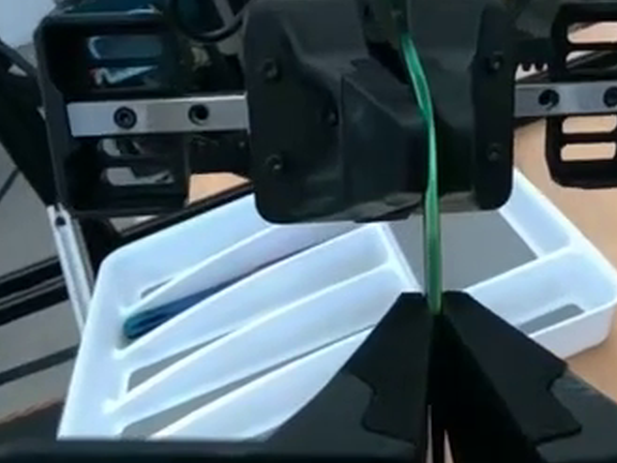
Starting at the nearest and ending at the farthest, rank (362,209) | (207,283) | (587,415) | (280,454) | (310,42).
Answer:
1. (280,454)
2. (587,415)
3. (362,209)
4. (310,42)
5. (207,283)

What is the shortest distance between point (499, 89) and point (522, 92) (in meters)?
0.024

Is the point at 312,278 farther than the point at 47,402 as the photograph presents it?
No

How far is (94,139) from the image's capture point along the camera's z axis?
0.181 meters

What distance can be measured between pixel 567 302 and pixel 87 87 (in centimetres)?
34.8

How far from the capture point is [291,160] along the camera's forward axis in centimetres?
15.6

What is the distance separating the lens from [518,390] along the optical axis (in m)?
0.067

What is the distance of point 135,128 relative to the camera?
0.175m

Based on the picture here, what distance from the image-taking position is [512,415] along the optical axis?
6.3 cm

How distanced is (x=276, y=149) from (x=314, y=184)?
0.015m

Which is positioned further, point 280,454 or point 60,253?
point 60,253

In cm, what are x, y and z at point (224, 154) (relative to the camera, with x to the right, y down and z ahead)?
(-2.4, -2.3, 18.1)

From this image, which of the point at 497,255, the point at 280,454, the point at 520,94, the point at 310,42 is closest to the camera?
the point at 280,454

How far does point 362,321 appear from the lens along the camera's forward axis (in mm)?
449

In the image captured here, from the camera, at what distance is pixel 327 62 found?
0.143 meters

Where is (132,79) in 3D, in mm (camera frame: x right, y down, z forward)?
(-50, -44, 179)

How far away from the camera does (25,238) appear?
2.948 m

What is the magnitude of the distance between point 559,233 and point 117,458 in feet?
1.406

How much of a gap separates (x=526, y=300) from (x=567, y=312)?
0.030m

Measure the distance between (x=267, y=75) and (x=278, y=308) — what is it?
1.196ft

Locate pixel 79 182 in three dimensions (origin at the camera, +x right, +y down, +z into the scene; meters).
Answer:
(-0.066, -0.015, 0.184)

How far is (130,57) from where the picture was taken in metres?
0.179

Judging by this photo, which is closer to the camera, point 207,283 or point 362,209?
point 362,209
